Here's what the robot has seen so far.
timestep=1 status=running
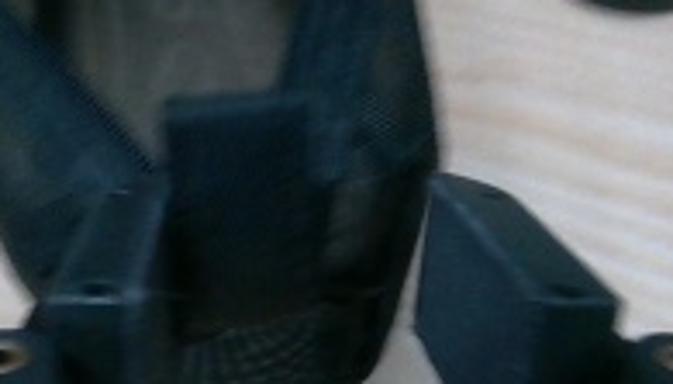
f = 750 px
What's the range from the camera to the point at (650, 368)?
approximately 71 mm
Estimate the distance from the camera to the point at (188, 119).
approximately 87 mm
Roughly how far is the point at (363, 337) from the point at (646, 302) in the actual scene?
approximately 72 mm
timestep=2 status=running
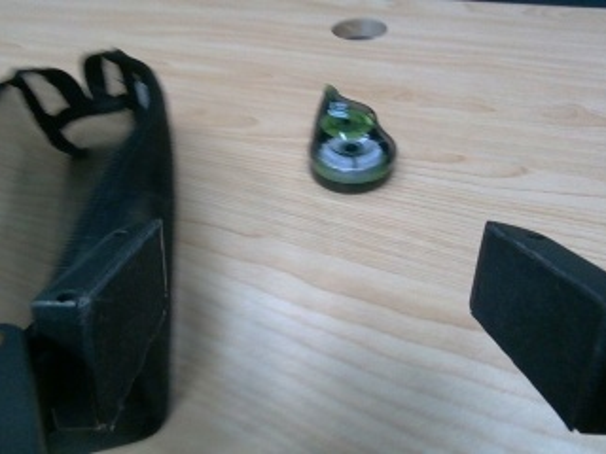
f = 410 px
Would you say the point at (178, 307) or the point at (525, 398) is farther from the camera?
the point at (178, 307)
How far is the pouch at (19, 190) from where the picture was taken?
approximately 240 mm
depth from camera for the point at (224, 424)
approximately 146 mm
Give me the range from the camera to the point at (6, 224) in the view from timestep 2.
approximately 220 mm
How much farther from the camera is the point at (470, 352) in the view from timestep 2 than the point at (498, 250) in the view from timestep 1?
80 mm
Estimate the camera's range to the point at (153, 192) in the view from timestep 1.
approximately 90 mm
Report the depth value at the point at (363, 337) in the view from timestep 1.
approximately 136 mm
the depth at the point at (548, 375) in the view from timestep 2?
approximately 77 mm
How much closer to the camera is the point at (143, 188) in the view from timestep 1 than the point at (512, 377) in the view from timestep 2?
66 mm
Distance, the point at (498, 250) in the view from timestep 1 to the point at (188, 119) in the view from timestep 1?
approximately 38 mm
